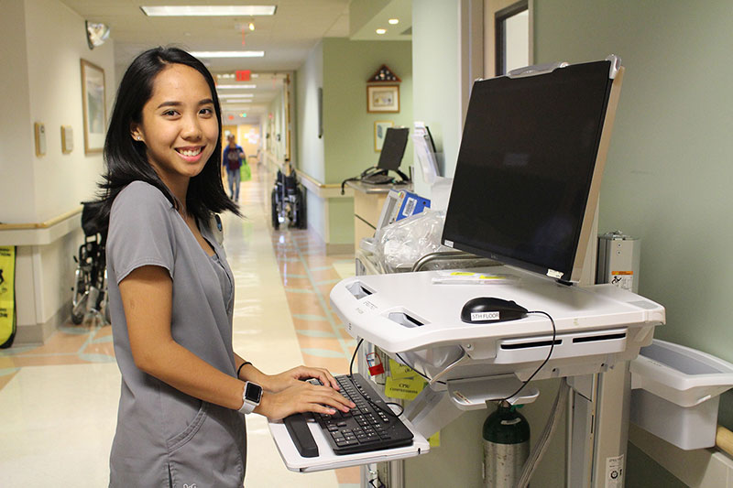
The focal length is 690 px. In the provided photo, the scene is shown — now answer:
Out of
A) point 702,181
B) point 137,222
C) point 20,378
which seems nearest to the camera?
point 137,222

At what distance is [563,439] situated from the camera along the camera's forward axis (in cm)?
221

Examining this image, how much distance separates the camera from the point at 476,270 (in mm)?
1773

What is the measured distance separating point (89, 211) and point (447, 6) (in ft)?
11.5

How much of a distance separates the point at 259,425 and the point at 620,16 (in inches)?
110

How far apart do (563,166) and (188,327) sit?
2.68 ft

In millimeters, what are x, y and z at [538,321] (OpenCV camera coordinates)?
(312, 142, 1261)

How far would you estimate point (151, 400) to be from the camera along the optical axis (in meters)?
1.39

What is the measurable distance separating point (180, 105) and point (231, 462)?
767 mm

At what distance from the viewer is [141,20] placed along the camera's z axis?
7.19m

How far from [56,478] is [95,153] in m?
4.82

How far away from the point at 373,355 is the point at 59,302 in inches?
169

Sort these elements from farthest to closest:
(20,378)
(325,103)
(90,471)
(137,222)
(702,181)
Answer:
(325,103), (20,378), (90,471), (702,181), (137,222)

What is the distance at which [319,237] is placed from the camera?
1016 cm

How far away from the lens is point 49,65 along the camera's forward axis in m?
5.79

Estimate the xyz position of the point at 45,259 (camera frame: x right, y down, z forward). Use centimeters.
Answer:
(-256, 12, 554)

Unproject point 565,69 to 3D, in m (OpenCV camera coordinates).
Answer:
(0.40, -0.36, 1.41)

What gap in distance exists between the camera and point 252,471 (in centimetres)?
328

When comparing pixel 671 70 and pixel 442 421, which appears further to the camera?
pixel 671 70

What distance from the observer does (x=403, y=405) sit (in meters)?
2.20

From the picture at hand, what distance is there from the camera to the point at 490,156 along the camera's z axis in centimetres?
167

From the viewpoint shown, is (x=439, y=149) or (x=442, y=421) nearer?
(x=442, y=421)

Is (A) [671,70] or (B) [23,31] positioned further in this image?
(B) [23,31]
